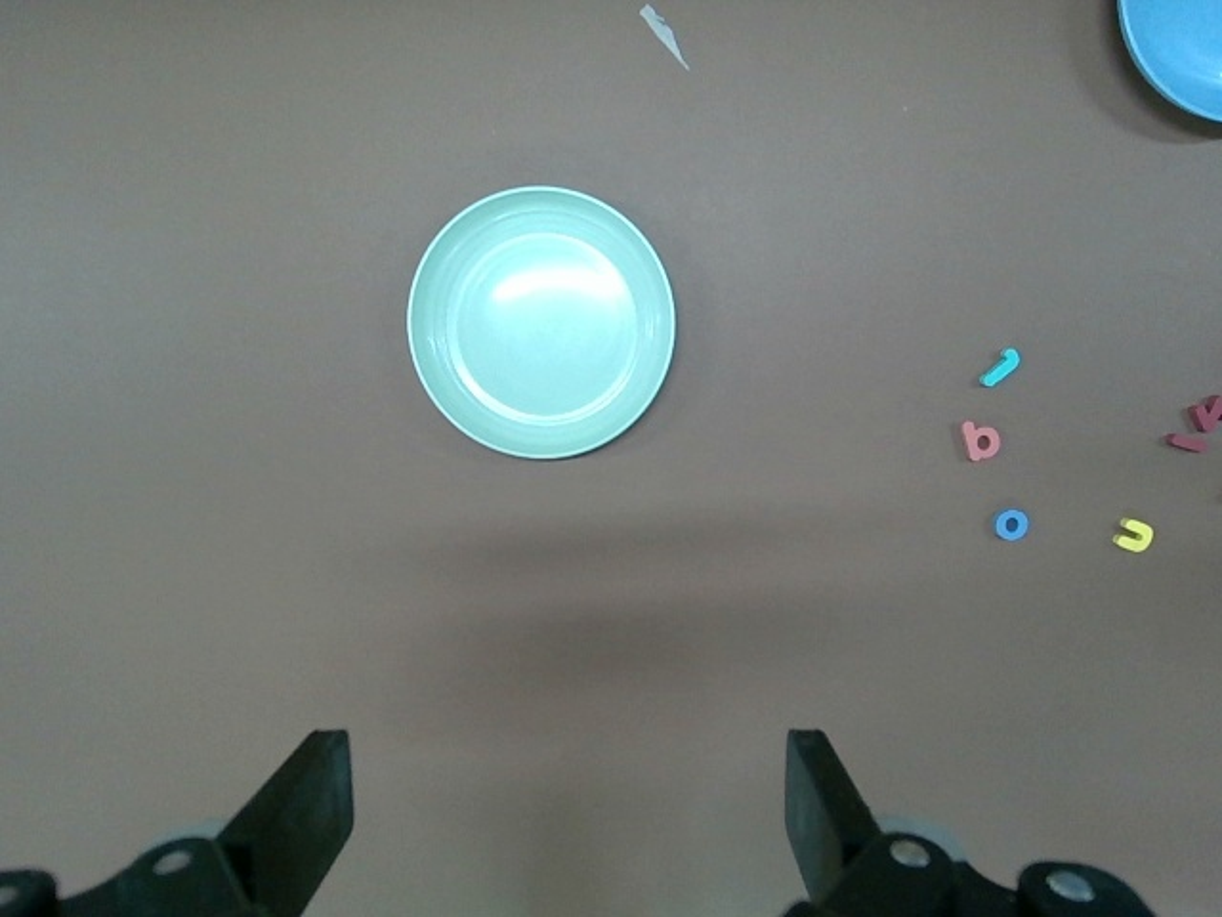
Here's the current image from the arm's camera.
width of the green plate at (539, 323)? [m] No need to be exact. Just the number. Answer: 0.20
What is the depth value of the green plate at (539, 323)? [m] No need to be exact. Just the number. Answer: 0.56
